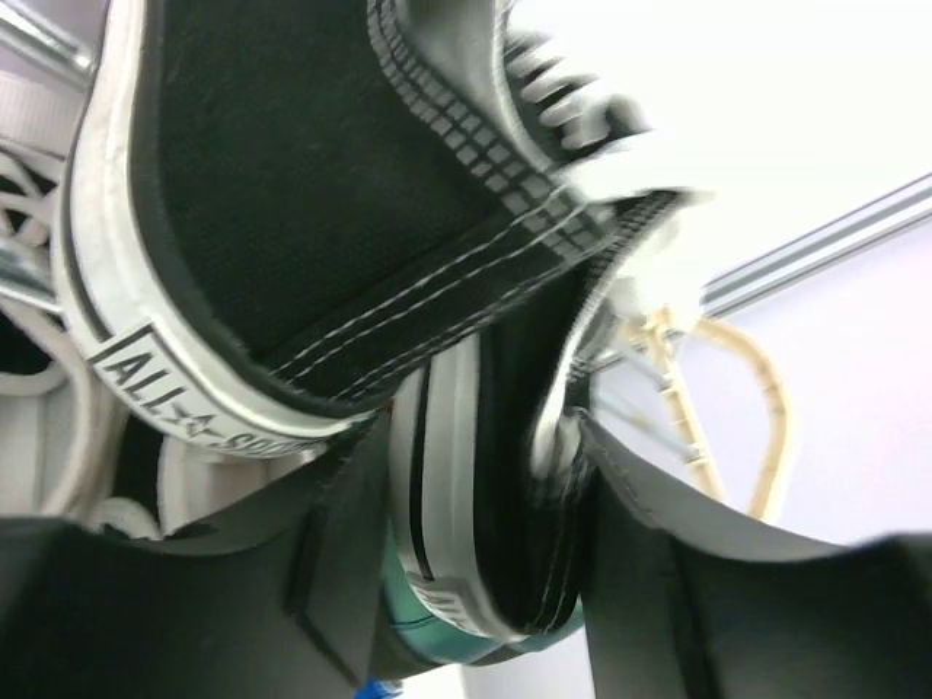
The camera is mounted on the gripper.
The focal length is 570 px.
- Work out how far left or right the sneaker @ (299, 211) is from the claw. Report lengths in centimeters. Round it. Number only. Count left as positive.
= +3
